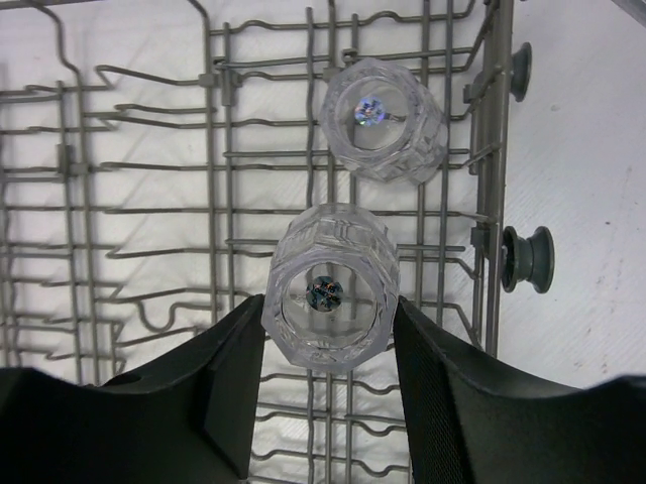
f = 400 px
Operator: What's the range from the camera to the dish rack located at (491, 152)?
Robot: 0.158 meters
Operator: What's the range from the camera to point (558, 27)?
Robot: 0.227 meters
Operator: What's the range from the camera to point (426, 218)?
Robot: 0.250 meters
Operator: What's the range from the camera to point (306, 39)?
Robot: 0.251 meters
